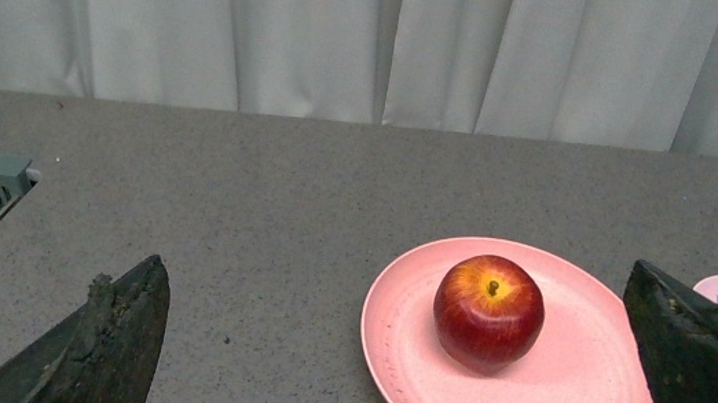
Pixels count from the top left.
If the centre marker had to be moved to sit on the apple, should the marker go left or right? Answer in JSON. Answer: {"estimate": "right"}
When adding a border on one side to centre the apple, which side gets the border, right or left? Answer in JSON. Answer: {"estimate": "right"}
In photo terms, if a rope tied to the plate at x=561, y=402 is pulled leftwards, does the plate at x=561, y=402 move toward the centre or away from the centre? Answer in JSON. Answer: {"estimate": "toward the centre"}
